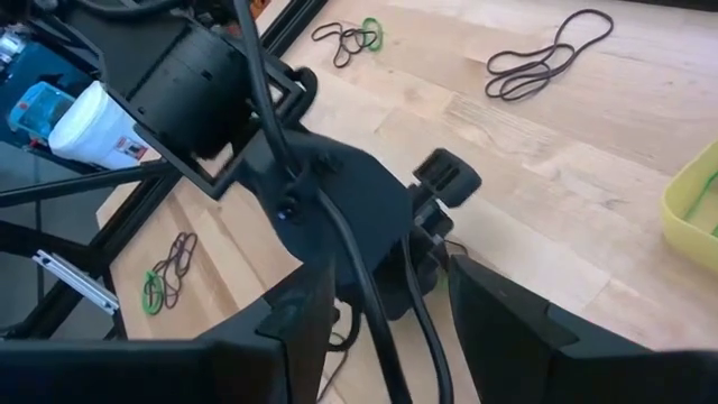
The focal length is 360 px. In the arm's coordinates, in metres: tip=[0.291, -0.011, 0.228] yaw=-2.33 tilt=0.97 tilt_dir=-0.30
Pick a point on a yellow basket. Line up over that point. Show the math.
Yellow basket: at (699, 191)
Where the gripper would land: (536, 342)
Offset right in the image: about 0.132 m
Offset up in the image: about 0.098 m
Image right, in the arm's axes = (cos(yaw), sin(yaw)) = (cos(-2.33), sin(-2.33)) = (-0.688, -0.725)
Image up, in the arm's axes = (-sin(yaw), cos(yaw)) = (0.725, -0.688)
Move = offset right * image right + offset up * image up = 0.132 * (-0.688, -0.725) + 0.098 * (0.725, -0.688) = (-0.020, -0.163) m
New position = tip + move = (0.291, -0.011) + (-0.020, -0.163) = (0.271, -0.174) m
Length of the move = sqrt((-0.020)^2 + (-0.163)^2) = 0.164 m
Lined up to begin with (within 0.02 m)? 0.164 >= 0.02, so no
